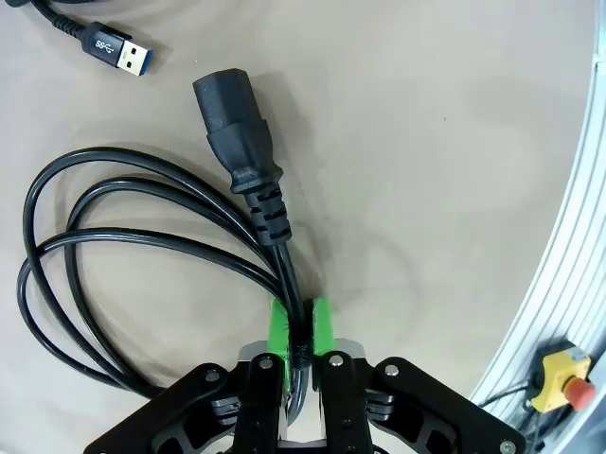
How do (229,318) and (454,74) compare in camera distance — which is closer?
(454,74)

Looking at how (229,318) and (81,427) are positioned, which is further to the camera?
(81,427)

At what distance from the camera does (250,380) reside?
0.316ft

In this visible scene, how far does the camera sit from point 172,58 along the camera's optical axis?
0.386 feet

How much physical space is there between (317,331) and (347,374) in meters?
0.030

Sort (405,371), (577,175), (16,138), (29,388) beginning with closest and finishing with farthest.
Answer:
(405,371) < (16,138) < (29,388) < (577,175)

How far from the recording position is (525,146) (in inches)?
5.32

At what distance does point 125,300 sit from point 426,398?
142 mm

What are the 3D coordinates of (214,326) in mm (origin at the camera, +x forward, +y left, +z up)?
(161, 43, -46)

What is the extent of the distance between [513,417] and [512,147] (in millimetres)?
523

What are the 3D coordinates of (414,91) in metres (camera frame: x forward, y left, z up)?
(0.126, -0.046, 0.058)

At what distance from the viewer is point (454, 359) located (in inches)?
7.01

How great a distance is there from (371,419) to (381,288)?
0.067 meters

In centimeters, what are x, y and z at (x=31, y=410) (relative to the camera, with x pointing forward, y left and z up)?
(19.1, 22.2, -14.5)

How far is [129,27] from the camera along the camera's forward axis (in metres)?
0.111

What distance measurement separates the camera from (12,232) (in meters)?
0.139

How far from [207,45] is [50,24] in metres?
0.083

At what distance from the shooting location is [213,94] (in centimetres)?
10.1

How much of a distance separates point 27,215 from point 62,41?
8.3 cm

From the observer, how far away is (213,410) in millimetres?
92

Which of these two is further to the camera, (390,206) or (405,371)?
(390,206)

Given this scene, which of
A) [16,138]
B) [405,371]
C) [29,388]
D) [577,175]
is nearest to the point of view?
[405,371]

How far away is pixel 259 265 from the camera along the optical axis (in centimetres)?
15.0
